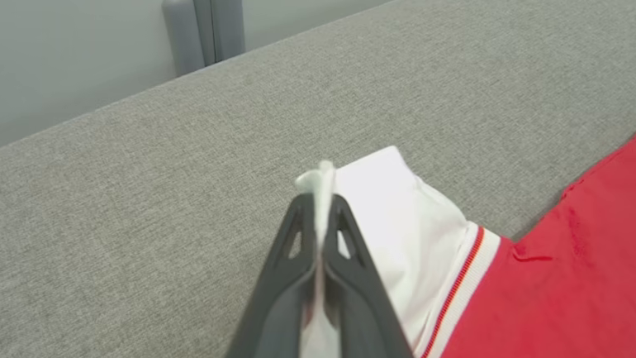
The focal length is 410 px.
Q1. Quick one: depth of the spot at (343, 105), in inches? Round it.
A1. Its depth is about 10 inches.

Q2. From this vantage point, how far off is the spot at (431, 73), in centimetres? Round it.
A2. 28 centimetres or so.

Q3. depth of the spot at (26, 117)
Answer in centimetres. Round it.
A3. Approximately 48 centimetres.

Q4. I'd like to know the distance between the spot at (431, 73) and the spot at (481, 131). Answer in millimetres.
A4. 56 millimetres or so.

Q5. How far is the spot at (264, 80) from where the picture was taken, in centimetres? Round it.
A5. Approximately 27 centimetres.

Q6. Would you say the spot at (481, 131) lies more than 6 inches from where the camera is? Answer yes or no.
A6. yes

